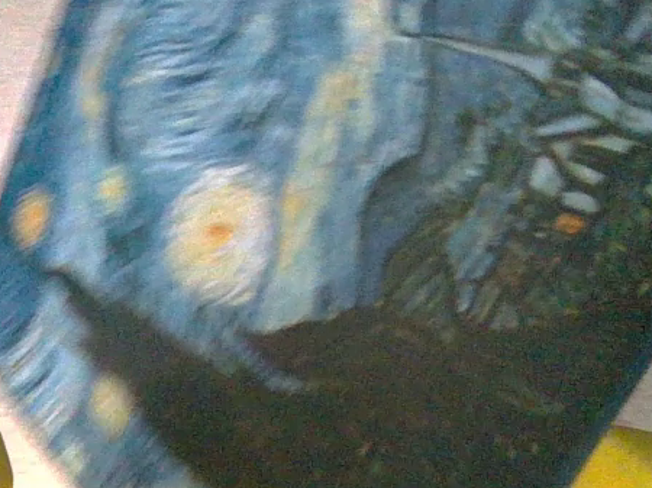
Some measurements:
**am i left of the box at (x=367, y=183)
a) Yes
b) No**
a

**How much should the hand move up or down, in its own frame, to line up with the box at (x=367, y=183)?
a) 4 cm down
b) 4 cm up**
b

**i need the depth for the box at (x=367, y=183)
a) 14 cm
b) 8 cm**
b

